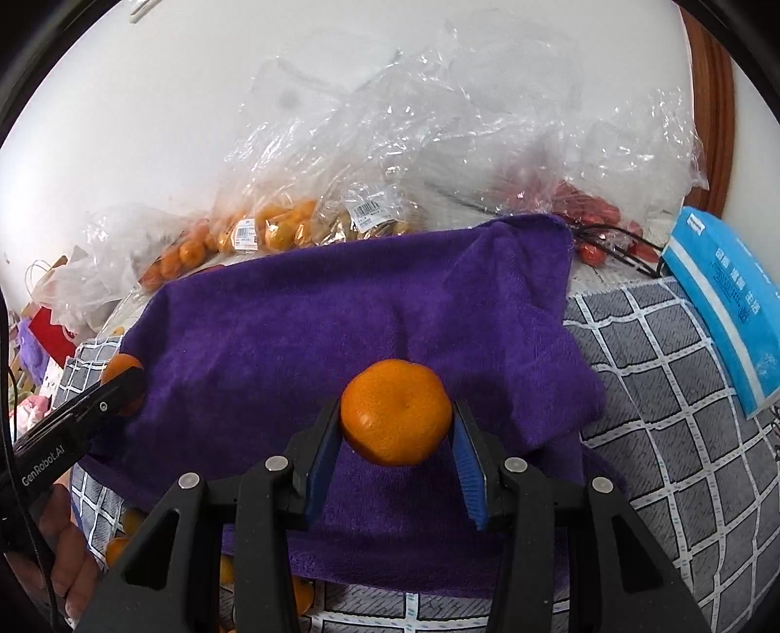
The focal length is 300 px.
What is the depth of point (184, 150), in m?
0.31
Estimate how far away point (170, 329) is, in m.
0.24
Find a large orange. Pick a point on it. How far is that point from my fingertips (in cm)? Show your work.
Where the fingertips would meet: at (398, 414), depth ~ 12.9 cm
Large orange: at (396, 409), depth ~ 10.3 cm
Ahead = object depth - fingertip depth = 10.3 - 12.9 = -2.6 cm
Right of the fingertips ~ -0.1 cm
Down from the fingertips ~ -0.9 cm
Total distance = sqrt(ahead**2 + right**2 + down**2) = sqrt((-2.6)**2 + (-0.1)**2 + (-0.9)**2) = 2.8 cm
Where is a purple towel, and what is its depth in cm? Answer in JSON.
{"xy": [242, 350], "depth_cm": 20.6}
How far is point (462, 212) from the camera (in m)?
0.25
